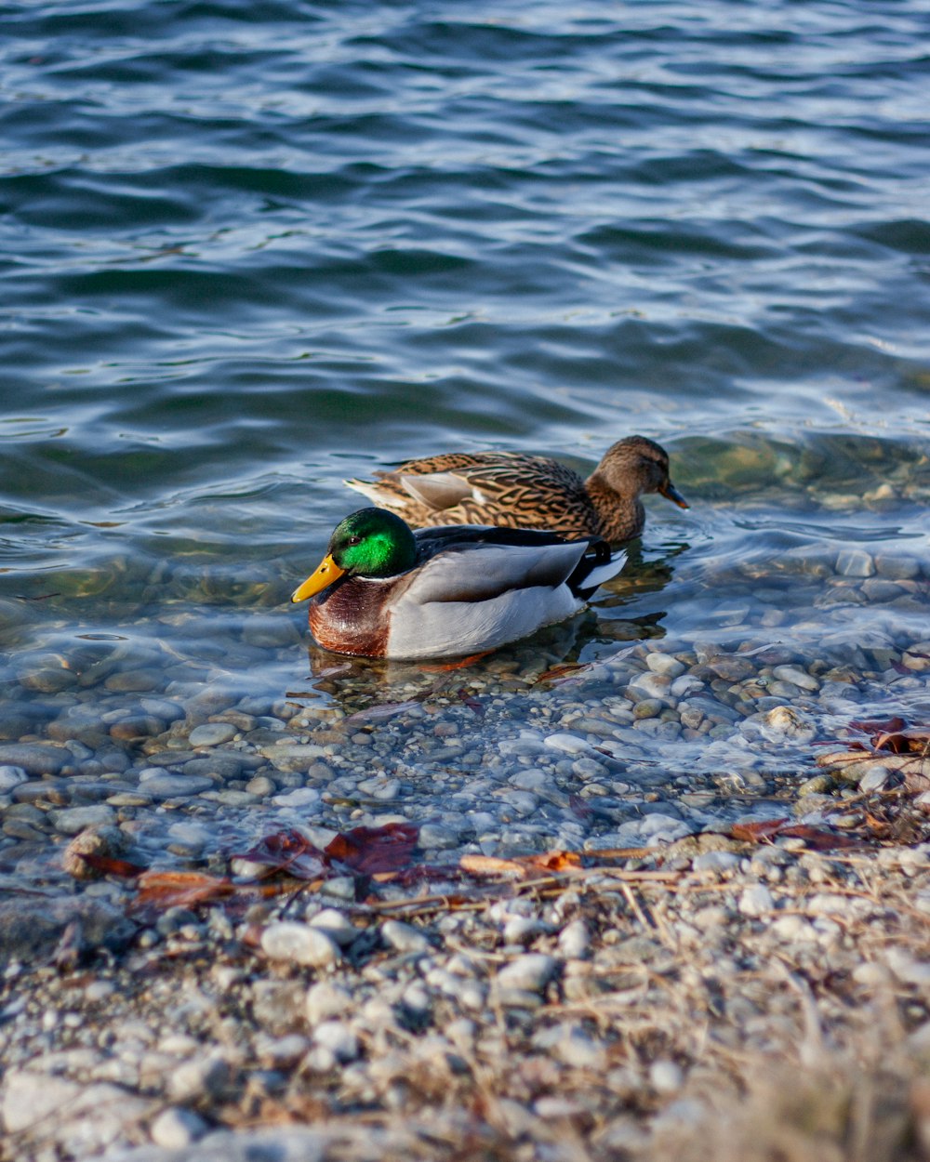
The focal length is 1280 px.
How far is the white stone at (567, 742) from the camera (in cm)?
499.2
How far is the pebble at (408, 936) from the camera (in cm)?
348.6
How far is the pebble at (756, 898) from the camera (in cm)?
365.0
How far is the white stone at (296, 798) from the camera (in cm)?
452.7
